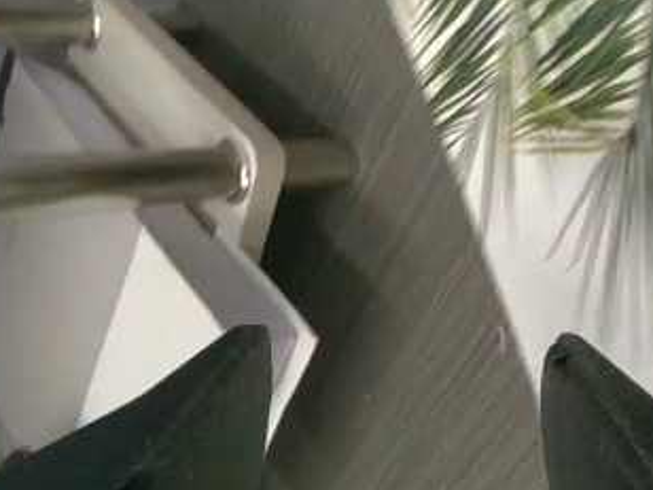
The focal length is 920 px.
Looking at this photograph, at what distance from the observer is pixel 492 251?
246 millimetres

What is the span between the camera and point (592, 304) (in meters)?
0.223

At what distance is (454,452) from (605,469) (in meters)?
0.334

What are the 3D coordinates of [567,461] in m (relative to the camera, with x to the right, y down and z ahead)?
(0.032, 0.028, 0.118)

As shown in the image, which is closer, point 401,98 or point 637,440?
point 637,440

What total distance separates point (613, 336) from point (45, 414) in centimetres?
39.1

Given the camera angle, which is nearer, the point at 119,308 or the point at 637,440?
the point at 637,440

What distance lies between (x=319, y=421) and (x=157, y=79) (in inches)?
7.79

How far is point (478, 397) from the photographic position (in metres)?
0.405

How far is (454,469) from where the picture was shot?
42.2cm

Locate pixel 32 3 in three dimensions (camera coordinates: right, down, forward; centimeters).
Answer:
(-15.5, -12.9, 50.5)

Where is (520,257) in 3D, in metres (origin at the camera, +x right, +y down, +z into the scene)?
(0.052, 0.003, 0.239)

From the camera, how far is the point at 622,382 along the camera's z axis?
11.4cm

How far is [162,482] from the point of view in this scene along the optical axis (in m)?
0.090

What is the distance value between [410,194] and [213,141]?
9.4 centimetres

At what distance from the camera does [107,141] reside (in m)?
0.488

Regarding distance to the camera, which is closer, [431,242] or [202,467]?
[202,467]

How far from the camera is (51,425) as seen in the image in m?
0.523

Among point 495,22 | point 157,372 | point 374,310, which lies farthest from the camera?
point 374,310

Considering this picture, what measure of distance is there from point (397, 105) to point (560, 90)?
21.0cm

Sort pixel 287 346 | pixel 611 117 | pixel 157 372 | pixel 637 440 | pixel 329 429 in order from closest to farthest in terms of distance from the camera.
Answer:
pixel 637 440
pixel 611 117
pixel 287 346
pixel 157 372
pixel 329 429

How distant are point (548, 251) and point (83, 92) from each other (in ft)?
1.191

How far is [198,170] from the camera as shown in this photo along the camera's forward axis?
1.328 feet
